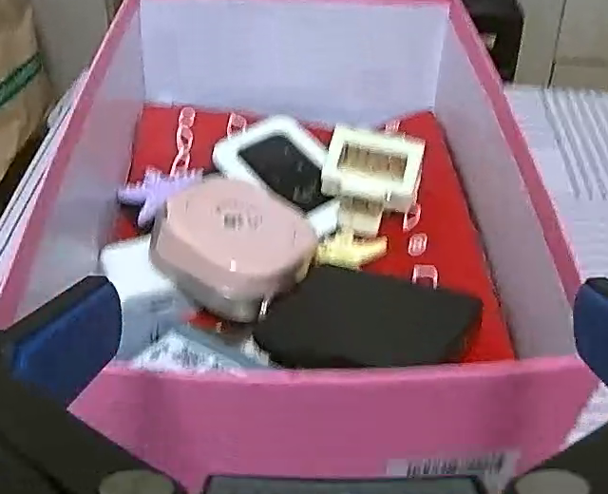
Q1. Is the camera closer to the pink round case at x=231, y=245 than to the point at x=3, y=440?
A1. no

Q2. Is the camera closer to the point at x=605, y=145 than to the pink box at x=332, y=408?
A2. no

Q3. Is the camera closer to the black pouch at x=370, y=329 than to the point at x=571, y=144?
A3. yes

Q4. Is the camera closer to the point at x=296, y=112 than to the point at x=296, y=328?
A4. no

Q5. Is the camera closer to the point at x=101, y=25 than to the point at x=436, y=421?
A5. no

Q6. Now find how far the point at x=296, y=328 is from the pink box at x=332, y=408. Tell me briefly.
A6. Estimated: 95 millimetres.

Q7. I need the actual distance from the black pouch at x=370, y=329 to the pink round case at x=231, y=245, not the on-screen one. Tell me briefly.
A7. Around 78 millimetres, point to point.

